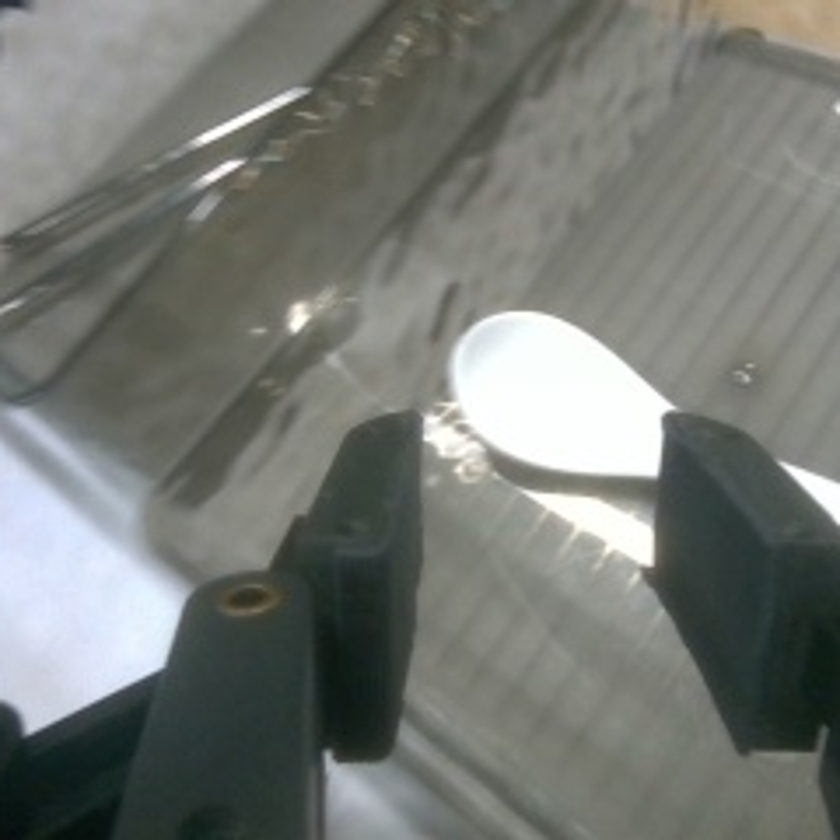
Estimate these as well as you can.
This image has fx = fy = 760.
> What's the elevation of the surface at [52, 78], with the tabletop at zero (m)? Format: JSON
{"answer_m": 0.037}
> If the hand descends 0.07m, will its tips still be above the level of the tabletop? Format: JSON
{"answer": true}
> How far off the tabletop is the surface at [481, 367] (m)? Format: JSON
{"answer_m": 0.025}
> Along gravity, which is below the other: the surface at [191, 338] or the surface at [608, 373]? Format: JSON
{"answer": "surface at [608, 373]"}
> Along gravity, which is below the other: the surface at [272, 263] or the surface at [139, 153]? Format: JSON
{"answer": "surface at [139, 153]"}
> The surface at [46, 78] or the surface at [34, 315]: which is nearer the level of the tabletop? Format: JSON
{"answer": "surface at [34, 315]"}
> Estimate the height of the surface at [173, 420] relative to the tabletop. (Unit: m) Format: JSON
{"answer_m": 0.035}
